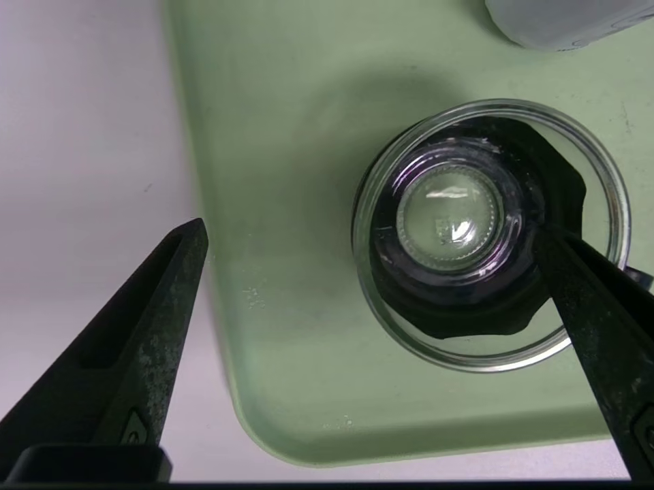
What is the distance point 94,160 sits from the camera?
0.166 m

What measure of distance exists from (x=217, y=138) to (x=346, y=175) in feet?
0.161

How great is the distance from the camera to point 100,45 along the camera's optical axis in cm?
15.7

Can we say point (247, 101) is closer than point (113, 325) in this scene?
No

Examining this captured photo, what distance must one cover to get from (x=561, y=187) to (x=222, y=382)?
149 mm

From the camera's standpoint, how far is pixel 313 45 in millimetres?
155

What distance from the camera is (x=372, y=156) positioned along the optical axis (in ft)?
0.533

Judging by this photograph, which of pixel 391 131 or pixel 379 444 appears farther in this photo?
pixel 379 444

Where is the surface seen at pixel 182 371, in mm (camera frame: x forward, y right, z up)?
(185, -60, -53)

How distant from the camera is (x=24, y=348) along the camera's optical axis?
183 millimetres

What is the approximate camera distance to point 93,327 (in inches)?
3.24

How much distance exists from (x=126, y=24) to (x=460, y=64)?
11.9cm

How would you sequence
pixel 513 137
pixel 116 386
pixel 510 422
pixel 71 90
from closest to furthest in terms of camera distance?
1. pixel 116 386
2. pixel 513 137
3. pixel 71 90
4. pixel 510 422

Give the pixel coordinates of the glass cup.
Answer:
(491,235)

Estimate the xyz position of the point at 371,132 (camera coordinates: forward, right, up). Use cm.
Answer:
(16.1, 1.6, 4.1)

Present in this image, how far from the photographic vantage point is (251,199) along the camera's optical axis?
0.546 feet

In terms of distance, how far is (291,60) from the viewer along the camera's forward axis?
0.511ft

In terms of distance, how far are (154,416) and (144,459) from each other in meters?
0.030
